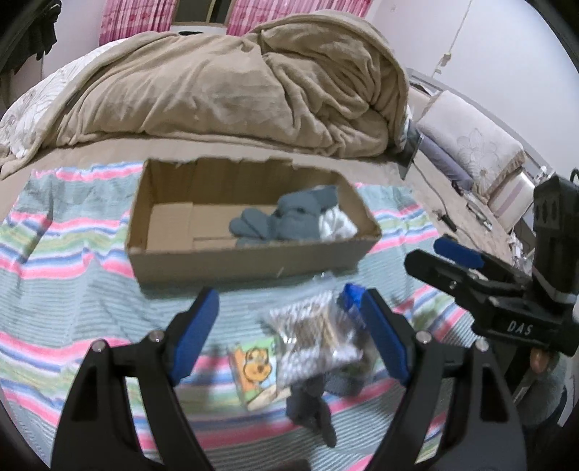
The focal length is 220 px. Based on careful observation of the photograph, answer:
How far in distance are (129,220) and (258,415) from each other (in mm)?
199

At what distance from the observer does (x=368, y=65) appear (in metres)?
0.39

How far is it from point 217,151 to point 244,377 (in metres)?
0.40

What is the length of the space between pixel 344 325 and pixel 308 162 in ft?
1.28

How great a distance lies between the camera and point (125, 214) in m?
0.22

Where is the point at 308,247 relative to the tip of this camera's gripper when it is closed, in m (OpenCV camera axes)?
(0.019, -0.024, 0.062)

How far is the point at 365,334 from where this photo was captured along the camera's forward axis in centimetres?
18.5

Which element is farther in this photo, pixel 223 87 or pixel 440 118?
pixel 440 118

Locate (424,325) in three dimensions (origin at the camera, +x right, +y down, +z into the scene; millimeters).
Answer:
(181, 120, 236)

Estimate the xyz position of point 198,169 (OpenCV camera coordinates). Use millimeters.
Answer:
(-101, -74, 231)

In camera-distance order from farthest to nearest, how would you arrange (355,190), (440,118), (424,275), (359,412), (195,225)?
1. (440,118)
2. (355,190)
3. (195,225)
4. (359,412)
5. (424,275)

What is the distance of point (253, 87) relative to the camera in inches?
15.27

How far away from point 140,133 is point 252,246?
0.43 m

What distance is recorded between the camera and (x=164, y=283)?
0.592 ft

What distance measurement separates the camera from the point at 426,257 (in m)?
0.12

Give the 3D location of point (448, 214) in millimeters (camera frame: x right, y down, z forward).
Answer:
(532, -66, 595)

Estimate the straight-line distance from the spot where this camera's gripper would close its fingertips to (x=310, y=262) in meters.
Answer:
0.09

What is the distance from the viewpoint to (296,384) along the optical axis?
0.17 meters

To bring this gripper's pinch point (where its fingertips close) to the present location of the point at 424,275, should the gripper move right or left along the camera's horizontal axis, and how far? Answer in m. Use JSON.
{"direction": "right", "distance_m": 0.088}

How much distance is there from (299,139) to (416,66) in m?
1.99

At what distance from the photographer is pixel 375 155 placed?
2.121 feet

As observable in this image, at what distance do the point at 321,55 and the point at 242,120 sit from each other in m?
0.26

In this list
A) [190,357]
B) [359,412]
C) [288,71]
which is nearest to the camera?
[190,357]

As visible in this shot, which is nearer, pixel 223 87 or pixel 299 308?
pixel 299 308

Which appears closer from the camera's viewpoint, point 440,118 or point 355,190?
point 355,190

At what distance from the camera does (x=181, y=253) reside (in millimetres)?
150

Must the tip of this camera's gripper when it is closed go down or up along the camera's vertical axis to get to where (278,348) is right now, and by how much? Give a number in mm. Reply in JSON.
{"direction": "down", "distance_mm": 59}
